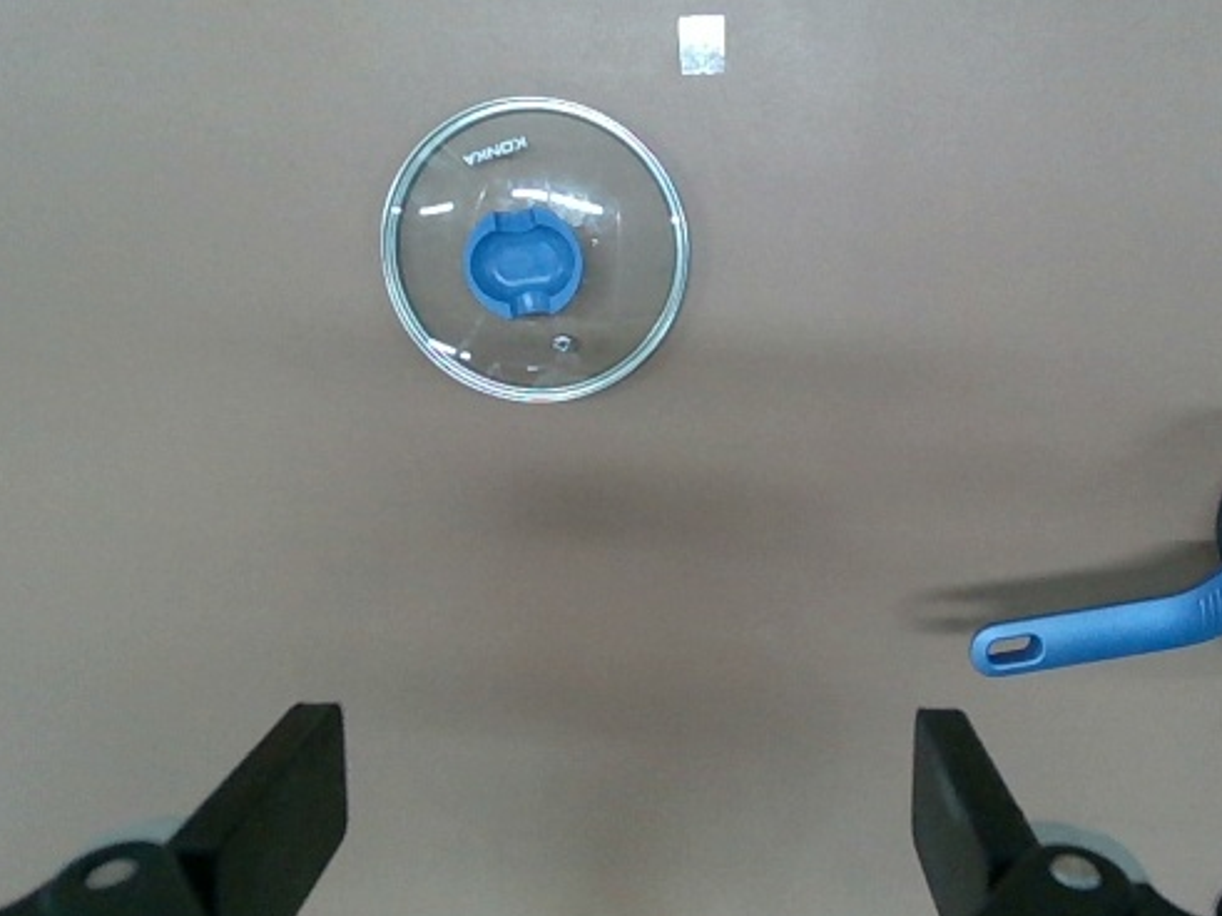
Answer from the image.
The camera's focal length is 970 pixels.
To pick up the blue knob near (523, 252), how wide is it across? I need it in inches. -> 2.4 in
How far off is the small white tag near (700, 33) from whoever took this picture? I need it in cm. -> 52.4 cm
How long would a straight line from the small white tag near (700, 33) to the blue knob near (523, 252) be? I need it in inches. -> 6.1 in
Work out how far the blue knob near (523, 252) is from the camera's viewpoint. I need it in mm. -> 496 mm
